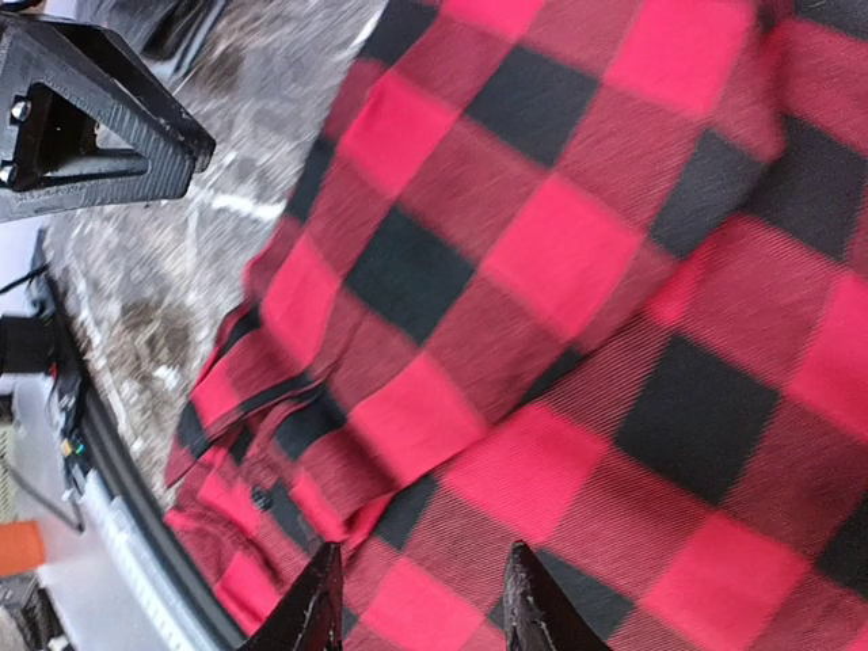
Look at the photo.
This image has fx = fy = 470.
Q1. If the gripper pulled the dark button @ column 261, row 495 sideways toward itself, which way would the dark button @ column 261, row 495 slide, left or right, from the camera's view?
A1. right

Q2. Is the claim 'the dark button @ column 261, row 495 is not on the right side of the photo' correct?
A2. yes

